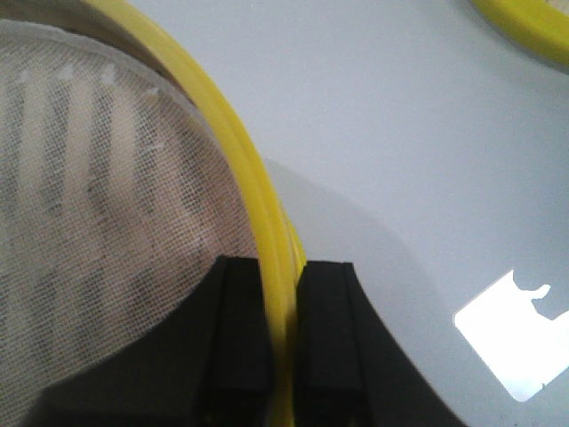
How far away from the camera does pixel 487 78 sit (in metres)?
0.246

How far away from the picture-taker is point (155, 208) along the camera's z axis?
14.2 cm

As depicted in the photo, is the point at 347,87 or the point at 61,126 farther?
the point at 347,87

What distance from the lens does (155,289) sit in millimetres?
141

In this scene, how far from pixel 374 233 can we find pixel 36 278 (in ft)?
0.515

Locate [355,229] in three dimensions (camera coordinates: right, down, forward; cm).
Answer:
(3.8, 2.0, 23.4)

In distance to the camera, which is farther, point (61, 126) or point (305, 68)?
point (305, 68)

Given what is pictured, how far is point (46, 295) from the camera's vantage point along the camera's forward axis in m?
0.145

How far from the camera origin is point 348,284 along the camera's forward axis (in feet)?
0.339

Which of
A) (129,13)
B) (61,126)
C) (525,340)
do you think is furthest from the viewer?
(525,340)

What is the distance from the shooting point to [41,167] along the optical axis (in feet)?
0.487

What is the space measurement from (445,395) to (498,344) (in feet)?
0.119

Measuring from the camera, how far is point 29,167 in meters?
0.149

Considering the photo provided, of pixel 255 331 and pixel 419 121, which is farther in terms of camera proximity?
pixel 419 121

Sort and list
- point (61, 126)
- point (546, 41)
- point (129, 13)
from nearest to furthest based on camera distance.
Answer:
point (129, 13), point (61, 126), point (546, 41)

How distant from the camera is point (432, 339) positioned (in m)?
0.221

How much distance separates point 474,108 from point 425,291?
104 mm

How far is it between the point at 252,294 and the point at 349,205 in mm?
147

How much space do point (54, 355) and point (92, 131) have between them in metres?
0.074

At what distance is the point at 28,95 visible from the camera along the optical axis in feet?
0.487

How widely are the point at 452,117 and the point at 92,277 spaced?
19.7 centimetres

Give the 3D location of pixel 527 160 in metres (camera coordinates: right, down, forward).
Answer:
(0.130, -0.018, 0.236)

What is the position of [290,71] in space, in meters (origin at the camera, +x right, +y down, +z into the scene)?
(0.003, -0.071, 0.254)
